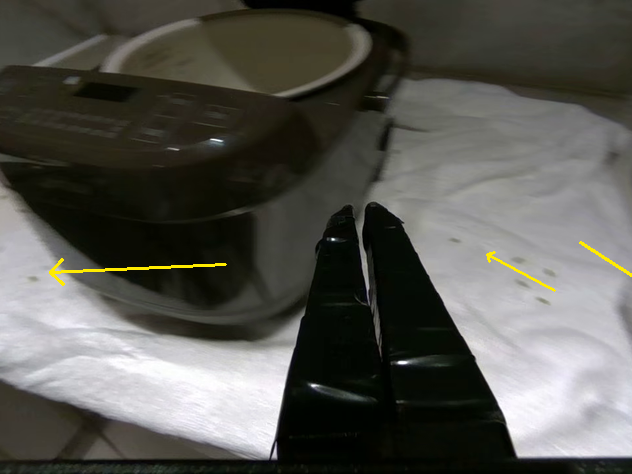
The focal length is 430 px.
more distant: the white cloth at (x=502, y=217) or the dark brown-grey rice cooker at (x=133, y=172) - the white cloth
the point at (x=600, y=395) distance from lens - 0.280 meters
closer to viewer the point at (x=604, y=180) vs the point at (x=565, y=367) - the point at (x=565, y=367)
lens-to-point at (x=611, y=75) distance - 0.551 meters
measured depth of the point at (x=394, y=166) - 0.486 meters
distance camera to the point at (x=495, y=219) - 0.423 meters
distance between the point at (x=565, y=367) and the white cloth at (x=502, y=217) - 0.171 meters
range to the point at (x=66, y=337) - 0.360 meters
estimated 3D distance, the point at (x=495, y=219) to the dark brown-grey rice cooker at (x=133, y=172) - 0.345 meters
